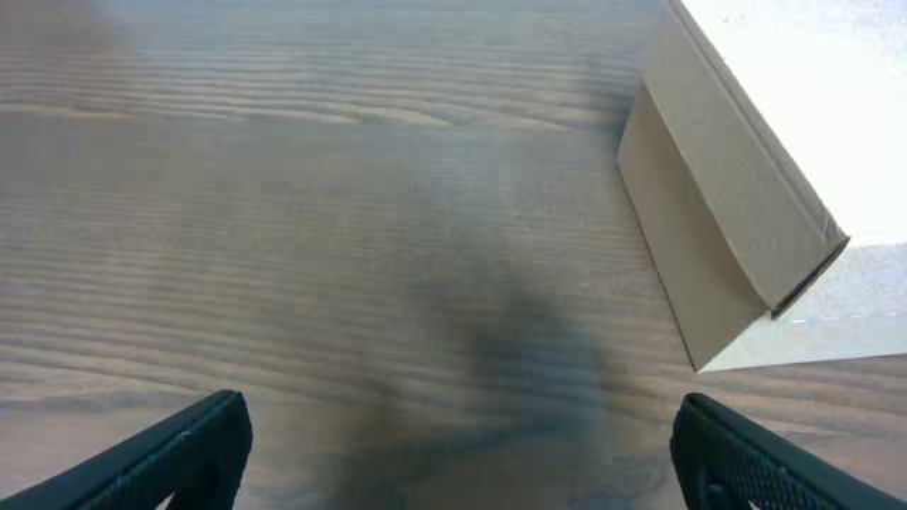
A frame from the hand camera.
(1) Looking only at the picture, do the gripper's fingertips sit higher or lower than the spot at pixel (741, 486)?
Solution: Higher
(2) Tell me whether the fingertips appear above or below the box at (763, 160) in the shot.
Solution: Below
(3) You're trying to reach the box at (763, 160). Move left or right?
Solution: Right
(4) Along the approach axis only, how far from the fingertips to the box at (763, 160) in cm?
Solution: 7.0 centimetres
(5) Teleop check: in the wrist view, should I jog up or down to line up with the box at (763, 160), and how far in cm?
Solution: Up by 3.6 centimetres
